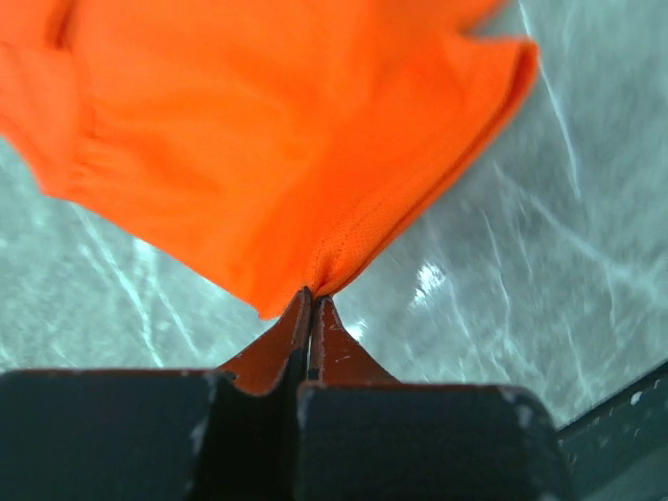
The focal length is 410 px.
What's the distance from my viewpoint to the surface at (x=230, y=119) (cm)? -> 23.4 cm
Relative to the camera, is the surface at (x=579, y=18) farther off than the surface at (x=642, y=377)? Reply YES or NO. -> NO
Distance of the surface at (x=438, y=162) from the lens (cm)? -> 19.2 cm
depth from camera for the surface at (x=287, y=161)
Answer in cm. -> 23.7 cm
